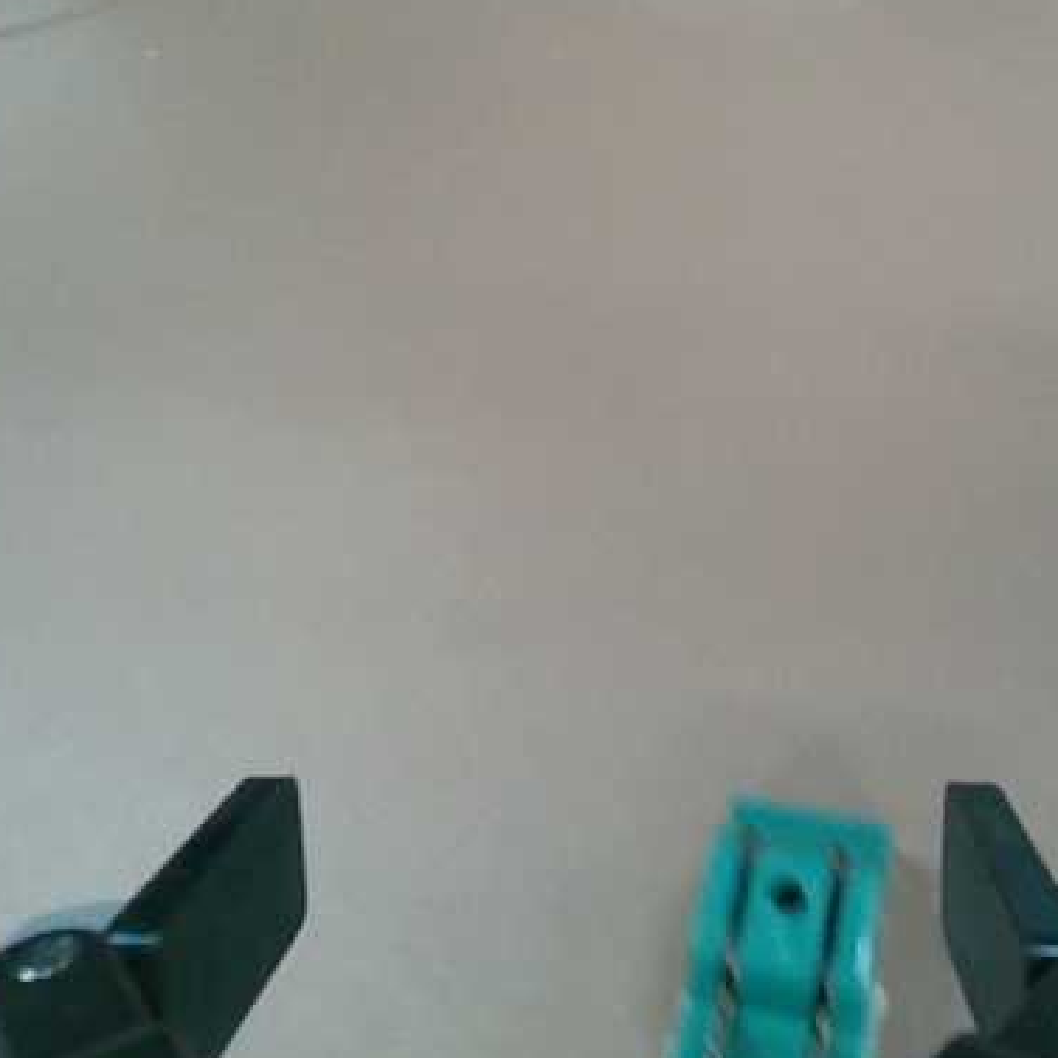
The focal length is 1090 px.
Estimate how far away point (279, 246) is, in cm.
49.5
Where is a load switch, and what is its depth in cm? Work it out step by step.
Pixel: (780, 941)
Opposite edges: (690, 943), (878, 976)
Size in pixels = sqrt((878 - 690)**2 + (976 - 943)**2) = 191 px
Actual size ~ 4.3 cm
Depth = focal length * actual size / size in pixels = 1090 * 4.3 / 191 = 24.5 cm
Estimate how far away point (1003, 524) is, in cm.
35.9
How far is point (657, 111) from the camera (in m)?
0.525
